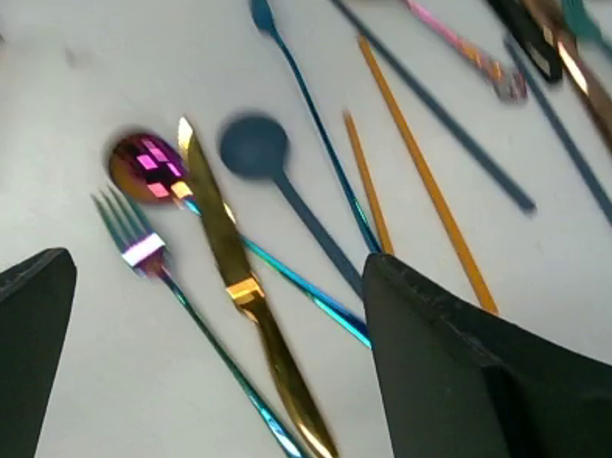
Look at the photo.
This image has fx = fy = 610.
Operator: If a wiper moved rightward across the whole photo, which would it pass later, the orange chopstick seen at 440,204 or the teal fork seen at 581,22?
1. the orange chopstick
2. the teal fork
Robot: 2
Operator: On a round trip from its current spot to the teal fork seen at 581,22 and back, does the gripper's return leg head left in the camera view?
1. yes
2. no
Robot: 1
Operator: To nest the gold knife seen at 243,286 onto the orange chopstick seen at 440,204, which horizontal direction must the gold knife seen at 243,286 move as the camera sees it: left or right?
1. right
2. left
Robot: 1
